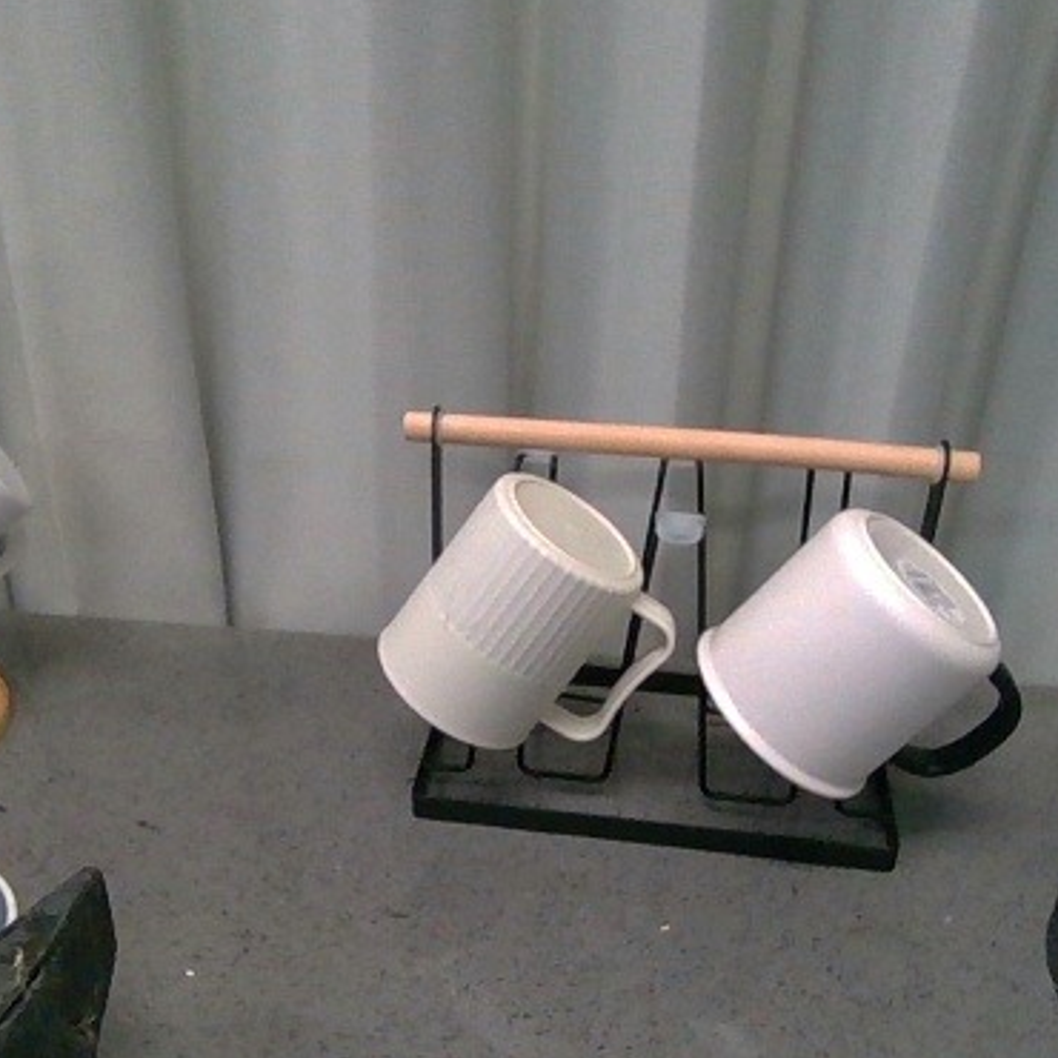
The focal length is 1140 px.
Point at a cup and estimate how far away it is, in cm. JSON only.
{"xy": [536, 579], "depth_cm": 45.5}
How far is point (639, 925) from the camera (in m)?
0.484
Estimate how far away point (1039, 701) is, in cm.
63.7
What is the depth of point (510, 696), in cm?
48.2
